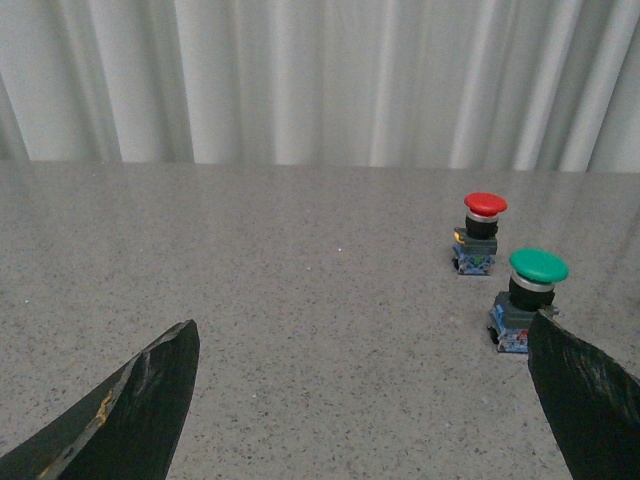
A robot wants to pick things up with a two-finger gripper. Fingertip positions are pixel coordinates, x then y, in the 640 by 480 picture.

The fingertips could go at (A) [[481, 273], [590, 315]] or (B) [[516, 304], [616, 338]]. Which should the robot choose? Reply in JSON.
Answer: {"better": "A", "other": "finger_hits_object"}

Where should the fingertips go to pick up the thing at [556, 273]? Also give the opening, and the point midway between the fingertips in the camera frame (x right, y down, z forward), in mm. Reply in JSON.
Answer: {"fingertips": [[487, 282], [575, 309]], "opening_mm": 59, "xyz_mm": [152, 36, 288]}

